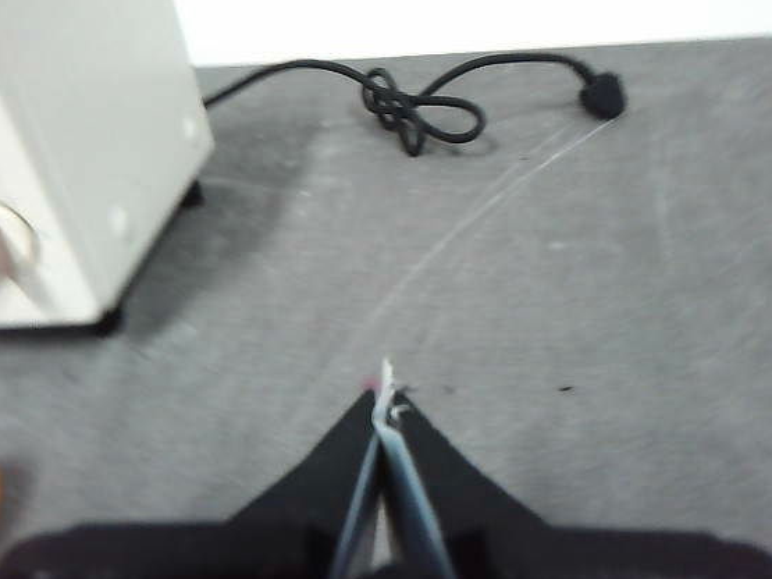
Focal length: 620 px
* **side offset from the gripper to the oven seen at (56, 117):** Left: 14.4 centimeters
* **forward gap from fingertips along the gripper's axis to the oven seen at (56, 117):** 16.9 centimeters
